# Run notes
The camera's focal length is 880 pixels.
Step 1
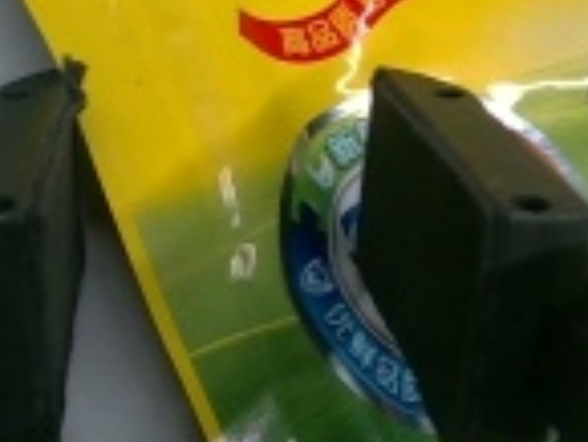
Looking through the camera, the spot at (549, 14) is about 0.125 metres away.
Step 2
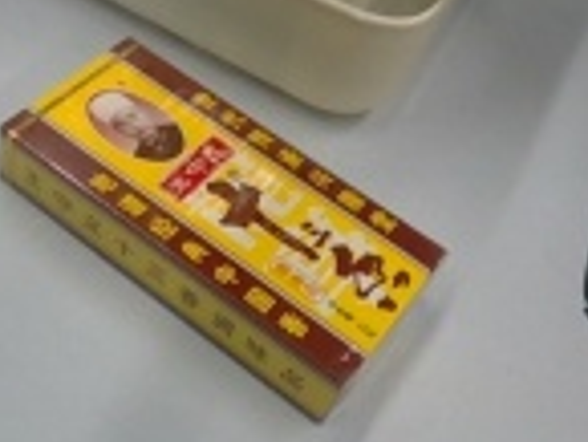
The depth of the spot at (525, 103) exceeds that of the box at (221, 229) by 0.108 metres.
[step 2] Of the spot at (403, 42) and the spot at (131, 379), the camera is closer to the spot at (131, 379).
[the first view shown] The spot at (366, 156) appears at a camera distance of 0.094 metres.
